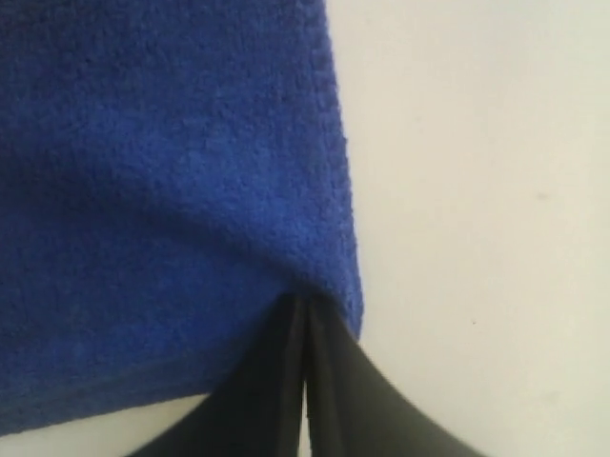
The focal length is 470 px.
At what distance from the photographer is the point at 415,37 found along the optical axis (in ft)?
0.340

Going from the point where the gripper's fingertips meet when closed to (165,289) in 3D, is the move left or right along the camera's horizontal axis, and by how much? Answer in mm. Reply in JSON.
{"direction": "left", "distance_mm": 31}

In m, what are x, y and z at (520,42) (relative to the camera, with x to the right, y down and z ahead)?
(0.050, -0.038, 0.109)

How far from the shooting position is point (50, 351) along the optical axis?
0.106 meters

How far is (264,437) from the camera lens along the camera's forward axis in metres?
0.062

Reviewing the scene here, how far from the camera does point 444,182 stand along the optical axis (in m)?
0.117

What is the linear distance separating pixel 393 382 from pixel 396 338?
0.57 inches

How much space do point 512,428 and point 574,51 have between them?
0.114 m

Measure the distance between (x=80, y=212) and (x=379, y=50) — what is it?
73 millimetres

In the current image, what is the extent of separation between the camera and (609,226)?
132mm

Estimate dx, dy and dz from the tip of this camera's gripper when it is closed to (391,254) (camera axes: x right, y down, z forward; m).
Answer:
(0.023, -0.020, 0.000)

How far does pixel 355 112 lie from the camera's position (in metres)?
0.106

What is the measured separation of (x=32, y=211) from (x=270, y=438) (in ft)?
0.231

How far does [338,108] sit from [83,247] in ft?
0.210

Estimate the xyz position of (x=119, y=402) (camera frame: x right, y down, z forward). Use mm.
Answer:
(-45, 48, 116)

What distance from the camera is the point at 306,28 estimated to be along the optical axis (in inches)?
3.93

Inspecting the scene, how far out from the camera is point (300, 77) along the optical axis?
0.337 feet

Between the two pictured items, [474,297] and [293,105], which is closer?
[293,105]

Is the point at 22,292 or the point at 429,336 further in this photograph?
the point at 429,336

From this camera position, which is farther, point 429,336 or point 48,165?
point 429,336

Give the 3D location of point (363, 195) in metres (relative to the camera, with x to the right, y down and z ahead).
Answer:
(0.014, -0.003, 0.113)

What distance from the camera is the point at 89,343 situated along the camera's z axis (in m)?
0.107

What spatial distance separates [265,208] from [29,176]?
48 millimetres

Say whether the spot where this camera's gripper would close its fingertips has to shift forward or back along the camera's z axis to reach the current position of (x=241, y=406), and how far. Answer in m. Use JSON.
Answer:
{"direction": "back", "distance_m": 0.050}

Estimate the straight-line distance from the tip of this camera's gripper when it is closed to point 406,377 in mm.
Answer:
37
